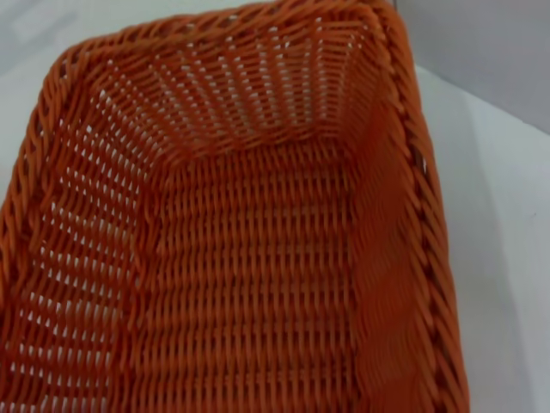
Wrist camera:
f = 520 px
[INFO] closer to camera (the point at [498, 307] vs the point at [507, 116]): The point at [498, 307]
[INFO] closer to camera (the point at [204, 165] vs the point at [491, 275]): The point at [491, 275]
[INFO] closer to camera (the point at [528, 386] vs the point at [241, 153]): The point at [528, 386]
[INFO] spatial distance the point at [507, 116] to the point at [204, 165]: 19.7cm
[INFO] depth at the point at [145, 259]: 33.5cm
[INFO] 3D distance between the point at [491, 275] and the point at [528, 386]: 5.7cm
